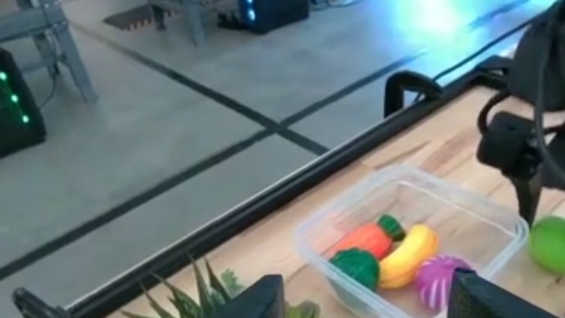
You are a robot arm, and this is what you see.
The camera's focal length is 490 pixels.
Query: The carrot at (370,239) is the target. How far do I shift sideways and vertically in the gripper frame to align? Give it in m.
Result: 0.042 meters right, 0.141 meters down
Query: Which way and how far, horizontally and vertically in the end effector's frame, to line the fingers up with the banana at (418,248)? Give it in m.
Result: 0.088 meters right, 0.145 meters down
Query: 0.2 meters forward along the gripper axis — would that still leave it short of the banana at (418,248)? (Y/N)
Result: Y
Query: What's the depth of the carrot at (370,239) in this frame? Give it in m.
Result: 0.491 meters
